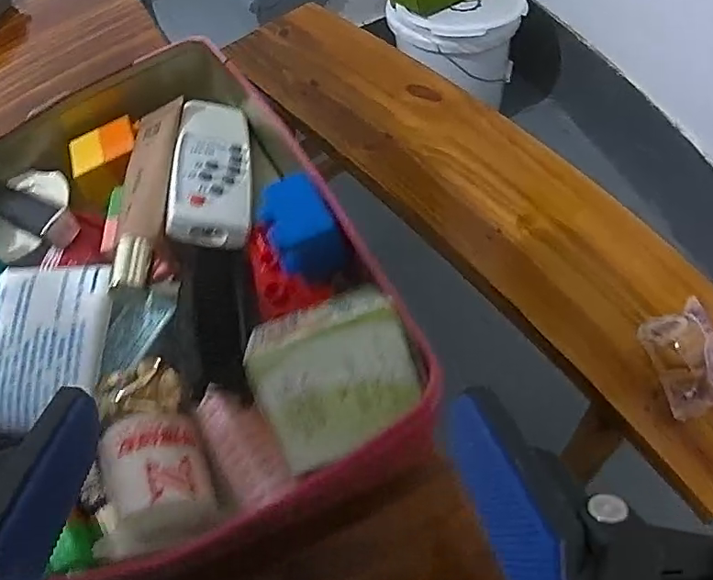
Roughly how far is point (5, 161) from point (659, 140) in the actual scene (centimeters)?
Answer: 115 centimeters
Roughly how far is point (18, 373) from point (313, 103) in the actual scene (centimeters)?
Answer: 68 centimeters
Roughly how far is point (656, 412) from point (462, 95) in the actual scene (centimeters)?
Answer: 50 centimeters
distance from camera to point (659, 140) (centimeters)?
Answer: 102 centimeters
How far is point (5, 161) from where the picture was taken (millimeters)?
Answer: 275 millimeters
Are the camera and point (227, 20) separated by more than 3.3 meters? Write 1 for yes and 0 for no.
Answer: 0
